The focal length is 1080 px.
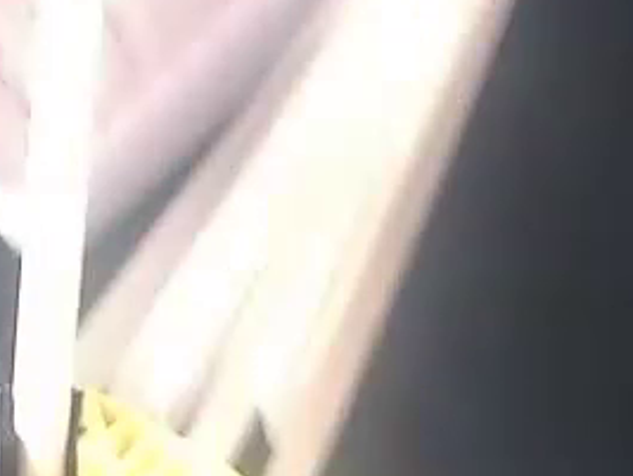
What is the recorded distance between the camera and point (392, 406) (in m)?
0.30

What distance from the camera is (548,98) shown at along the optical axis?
330 mm

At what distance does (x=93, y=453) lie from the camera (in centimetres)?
11.8

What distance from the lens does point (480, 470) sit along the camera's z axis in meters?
0.29

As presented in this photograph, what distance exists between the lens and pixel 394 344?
1.010ft

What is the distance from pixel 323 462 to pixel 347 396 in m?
0.02

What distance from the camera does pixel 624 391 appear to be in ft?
0.96

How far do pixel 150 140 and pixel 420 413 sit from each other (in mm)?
114

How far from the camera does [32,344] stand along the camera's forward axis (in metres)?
0.12

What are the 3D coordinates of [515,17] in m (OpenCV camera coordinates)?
(0.059, -0.066, 0.343)

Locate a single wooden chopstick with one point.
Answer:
(69, 10)

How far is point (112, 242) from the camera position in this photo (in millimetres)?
332

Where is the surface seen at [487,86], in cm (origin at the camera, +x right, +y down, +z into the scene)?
(5.0, -4.5, 33.5)
